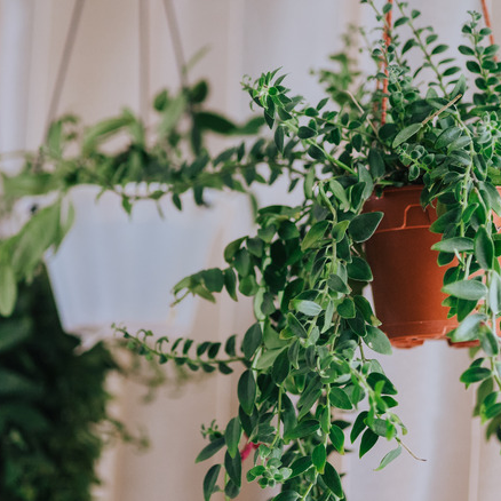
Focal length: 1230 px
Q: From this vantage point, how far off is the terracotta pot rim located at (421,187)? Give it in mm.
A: 1012 mm
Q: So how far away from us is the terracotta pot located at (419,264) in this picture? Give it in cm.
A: 100.5 cm
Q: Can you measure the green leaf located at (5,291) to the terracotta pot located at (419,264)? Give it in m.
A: 0.492 m
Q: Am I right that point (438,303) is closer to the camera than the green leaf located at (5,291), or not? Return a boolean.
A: true
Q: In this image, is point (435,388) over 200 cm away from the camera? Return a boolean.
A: false
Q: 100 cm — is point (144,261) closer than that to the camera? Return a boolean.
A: false
